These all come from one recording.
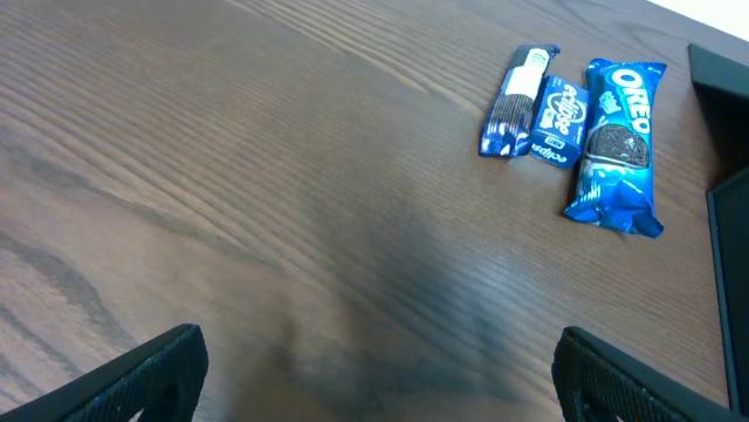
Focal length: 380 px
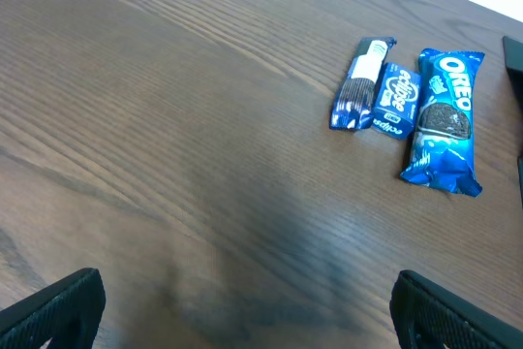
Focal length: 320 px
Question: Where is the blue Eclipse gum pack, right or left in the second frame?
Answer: right

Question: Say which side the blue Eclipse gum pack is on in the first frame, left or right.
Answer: right

